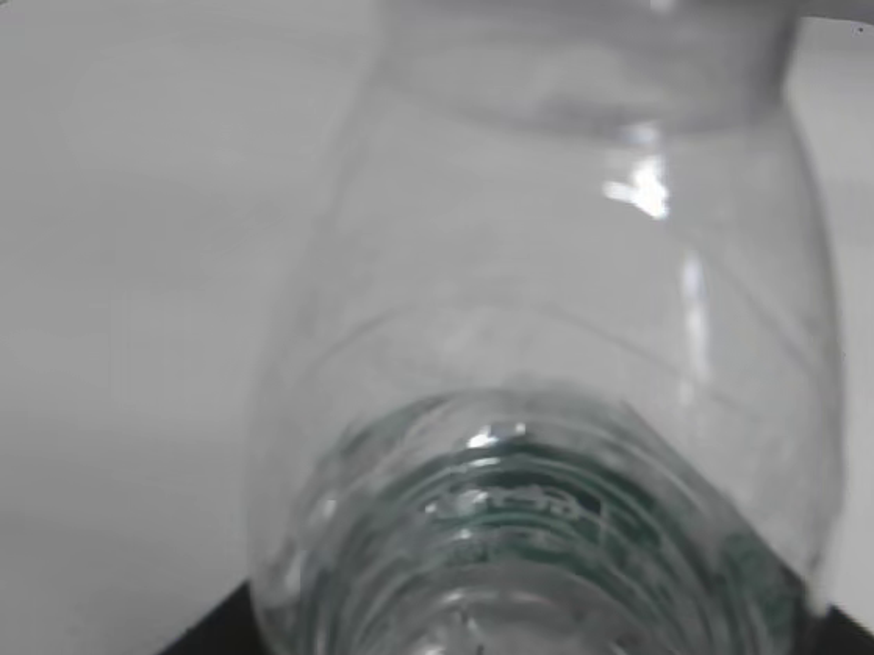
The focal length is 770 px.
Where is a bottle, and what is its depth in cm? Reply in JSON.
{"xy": [602, 297], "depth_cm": 29.9}
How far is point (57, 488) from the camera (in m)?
0.21
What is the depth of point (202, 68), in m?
0.42
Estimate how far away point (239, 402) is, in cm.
23.7
